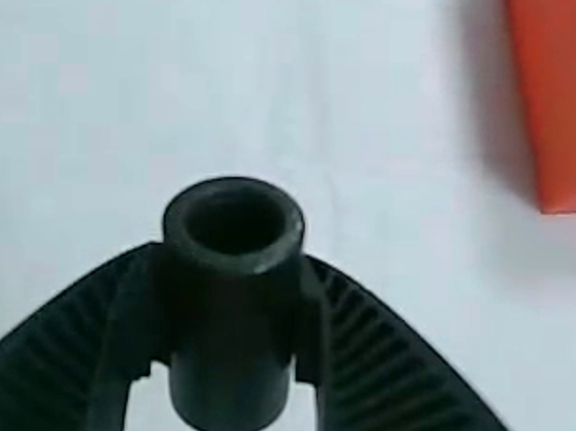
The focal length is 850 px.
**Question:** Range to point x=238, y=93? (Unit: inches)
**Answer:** around 11 in

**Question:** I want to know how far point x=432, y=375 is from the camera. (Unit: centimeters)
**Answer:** around 11 cm

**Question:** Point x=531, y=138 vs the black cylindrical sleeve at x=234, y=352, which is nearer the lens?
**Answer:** the black cylindrical sleeve at x=234, y=352

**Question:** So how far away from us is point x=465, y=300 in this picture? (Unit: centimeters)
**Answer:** around 28 cm

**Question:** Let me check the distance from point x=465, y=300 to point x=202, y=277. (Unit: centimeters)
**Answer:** around 17 cm

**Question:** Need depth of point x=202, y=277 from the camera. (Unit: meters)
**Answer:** around 0.12 m

